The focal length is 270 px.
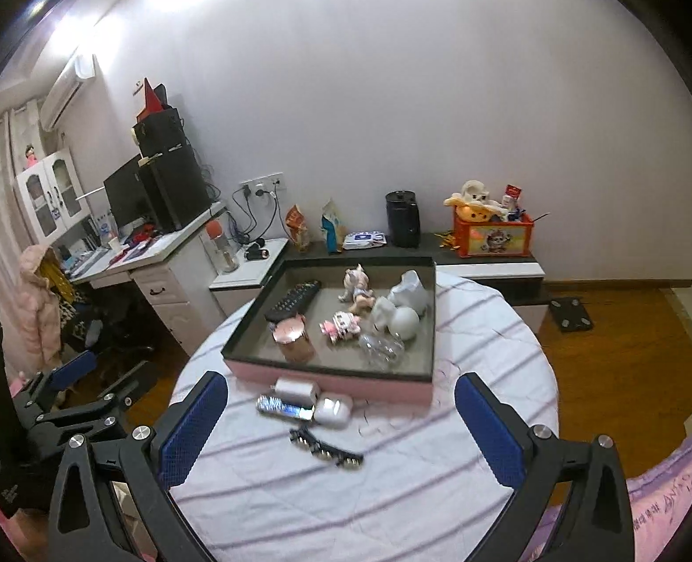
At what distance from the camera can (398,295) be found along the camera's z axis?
38.0cm

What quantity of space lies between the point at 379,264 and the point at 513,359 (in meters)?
0.269

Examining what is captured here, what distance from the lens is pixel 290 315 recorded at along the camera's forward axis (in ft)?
1.314

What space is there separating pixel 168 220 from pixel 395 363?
119.6cm

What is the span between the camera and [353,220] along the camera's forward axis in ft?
4.285

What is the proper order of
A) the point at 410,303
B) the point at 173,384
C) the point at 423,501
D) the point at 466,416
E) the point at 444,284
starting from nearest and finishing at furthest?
the point at 466,416 → the point at 423,501 → the point at 410,303 → the point at 444,284 → the point at 173,384

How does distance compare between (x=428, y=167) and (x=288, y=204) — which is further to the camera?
(x=288, y=204)

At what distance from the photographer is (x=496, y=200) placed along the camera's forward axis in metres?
1.105

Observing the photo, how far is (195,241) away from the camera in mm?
1111

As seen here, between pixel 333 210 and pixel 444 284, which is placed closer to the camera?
pixel 444 284

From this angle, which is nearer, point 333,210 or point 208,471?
point 208,471

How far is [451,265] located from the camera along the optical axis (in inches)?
40.38

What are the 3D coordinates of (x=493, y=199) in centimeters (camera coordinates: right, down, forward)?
(69.3, -39.2, 110.5)

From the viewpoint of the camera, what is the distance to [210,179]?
49.98 inches

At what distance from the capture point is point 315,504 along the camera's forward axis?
20.9cm

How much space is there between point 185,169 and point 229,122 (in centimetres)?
30.9

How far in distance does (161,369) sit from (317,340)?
5.199 ft

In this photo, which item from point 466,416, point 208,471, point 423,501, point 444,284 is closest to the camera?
point 466,416

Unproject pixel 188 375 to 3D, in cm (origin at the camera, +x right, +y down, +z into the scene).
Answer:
(-26.7, 15.7, 38.5)

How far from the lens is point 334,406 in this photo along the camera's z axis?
0.964 feet

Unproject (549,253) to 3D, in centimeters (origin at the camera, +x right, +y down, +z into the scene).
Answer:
(111.4, -17.1, 118.3)

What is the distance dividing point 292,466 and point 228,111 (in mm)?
1393

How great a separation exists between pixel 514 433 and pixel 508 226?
1089 mm
